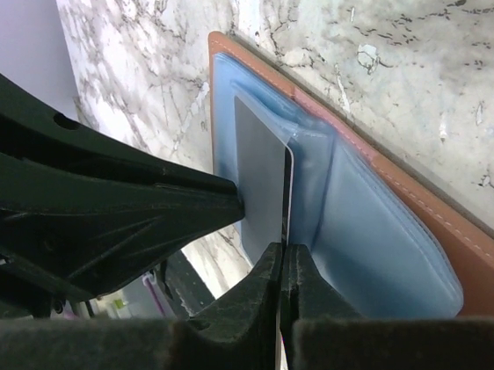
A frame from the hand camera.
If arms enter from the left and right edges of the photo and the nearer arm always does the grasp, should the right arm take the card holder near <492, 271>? Yes.
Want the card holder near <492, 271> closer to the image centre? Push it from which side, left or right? Right.
